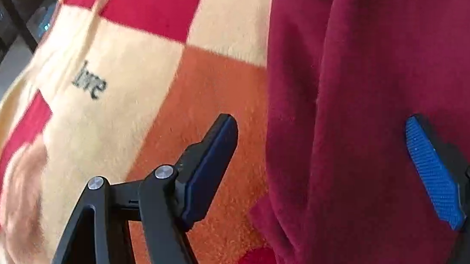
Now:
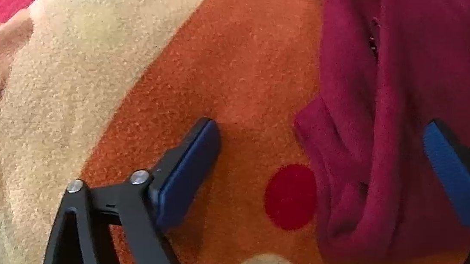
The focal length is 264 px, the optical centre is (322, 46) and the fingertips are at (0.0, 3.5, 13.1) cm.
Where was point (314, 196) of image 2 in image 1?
out of view
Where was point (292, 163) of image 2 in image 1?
[256, 248]
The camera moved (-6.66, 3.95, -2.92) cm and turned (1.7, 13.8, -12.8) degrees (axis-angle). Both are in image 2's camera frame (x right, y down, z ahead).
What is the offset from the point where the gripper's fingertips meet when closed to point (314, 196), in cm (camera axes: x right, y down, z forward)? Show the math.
Match in image 1: out of view, so can't triangulate
Depth by eye: about 11.1 cm
Right of the camera: about -0.4 cm
Down from the camera: about 7.1 cm
From the fingertips = (right, down, depth) - fingertips = (-0.4, 7.1, 11.1) - (0.0, 3.5, 13.1) = (-0.4, 3.6, -2.0) cm
Between the fingers? no
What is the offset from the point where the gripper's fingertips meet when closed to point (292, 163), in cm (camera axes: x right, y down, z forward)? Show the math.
Match in image 1: (256, 248)
Lens distortion: too large to triangulate
Depth by eye: about 11.6 cm
Right of the camera: about -1.4 cm
Down from the camera: about 5.5 cm
From the fingertips = (right, down, depth) - fingertips = (-1.4, 5.5, 11.6) - (0.0, 3.5, 13.1) = (-1.4, 2.0, -1.5) cm
Between the fingers? maybe
